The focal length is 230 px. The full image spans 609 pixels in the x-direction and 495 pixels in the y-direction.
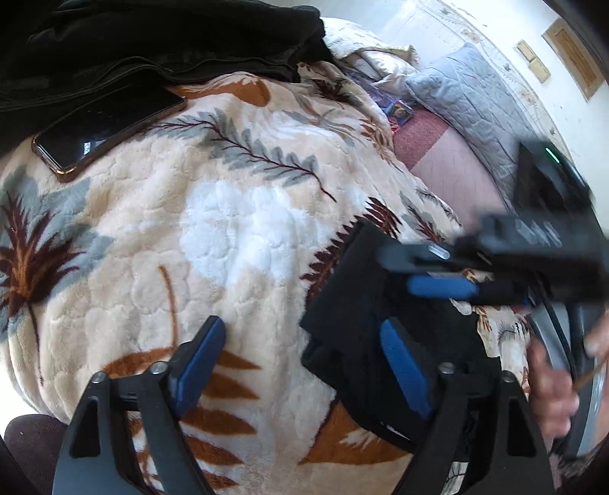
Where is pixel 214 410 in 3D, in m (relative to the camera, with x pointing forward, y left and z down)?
(0.088, 0.043, 0.075)

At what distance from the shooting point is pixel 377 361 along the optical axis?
0.137 m

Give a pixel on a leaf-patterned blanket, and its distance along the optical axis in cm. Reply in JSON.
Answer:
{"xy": [228, 229], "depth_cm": 14.6}

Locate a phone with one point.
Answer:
[103,130]

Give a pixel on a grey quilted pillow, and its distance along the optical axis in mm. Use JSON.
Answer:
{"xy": [472, 95], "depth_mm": 371}

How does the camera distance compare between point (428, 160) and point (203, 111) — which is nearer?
point (203, 111)

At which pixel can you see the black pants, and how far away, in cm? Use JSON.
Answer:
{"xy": [354, 316], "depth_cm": 14.3}

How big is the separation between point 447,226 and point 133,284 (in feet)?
1.729

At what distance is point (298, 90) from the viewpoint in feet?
1.136

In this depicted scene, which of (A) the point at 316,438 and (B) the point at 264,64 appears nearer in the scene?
(A) the point at 316,438

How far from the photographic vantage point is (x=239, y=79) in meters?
0.220

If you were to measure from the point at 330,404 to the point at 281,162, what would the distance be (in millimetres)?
208

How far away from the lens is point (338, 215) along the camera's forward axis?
0.220 metres

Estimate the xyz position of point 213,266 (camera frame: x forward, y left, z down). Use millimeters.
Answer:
(127, 51, 7)

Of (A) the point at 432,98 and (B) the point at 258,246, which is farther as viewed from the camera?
(A) the point at 432,98

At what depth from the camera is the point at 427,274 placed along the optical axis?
0.471ft

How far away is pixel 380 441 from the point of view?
0.125 meters

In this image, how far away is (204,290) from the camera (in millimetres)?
117

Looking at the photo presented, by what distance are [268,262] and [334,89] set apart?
1.526 feet

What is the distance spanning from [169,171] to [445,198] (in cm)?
63.2

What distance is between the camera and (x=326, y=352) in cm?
13.2
